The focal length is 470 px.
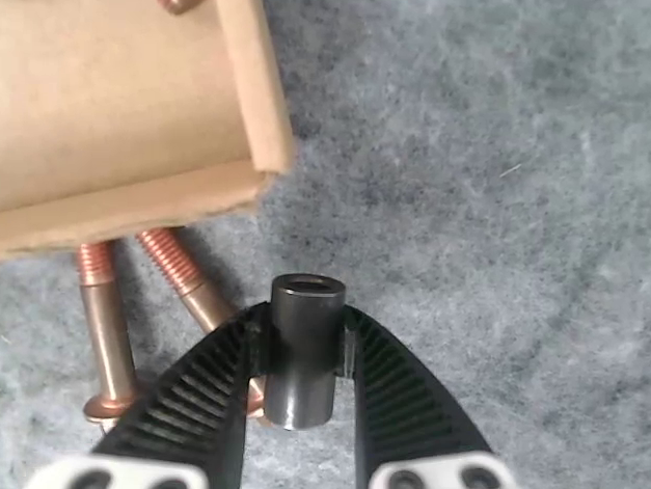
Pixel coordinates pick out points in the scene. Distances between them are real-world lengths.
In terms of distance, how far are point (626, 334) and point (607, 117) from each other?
0.207 feet

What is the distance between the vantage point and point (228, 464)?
0.280ft

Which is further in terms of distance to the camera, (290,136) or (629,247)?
(629,247)

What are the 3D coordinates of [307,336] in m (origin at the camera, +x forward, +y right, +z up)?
(0.114, -0.004, -0.023)

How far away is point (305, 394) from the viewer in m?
0.117

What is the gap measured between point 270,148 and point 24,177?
8.6 cm

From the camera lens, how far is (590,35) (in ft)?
0.370

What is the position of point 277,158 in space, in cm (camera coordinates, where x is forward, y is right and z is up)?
(8.4, -0.9, 1.6)

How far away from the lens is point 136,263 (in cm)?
13.7

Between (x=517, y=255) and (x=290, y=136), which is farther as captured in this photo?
(x=517, y=255)

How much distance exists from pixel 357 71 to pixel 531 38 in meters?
0.042

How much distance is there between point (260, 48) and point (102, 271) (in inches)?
3.25

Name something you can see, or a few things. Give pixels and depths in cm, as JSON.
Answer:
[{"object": "smooth black sleeve", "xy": [302, 362], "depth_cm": 11.5}]

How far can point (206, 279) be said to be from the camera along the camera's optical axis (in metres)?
0.131

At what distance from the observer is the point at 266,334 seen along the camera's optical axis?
0.120m

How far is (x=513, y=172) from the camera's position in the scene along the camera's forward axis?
0.124 meters

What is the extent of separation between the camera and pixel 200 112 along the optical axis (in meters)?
0.122
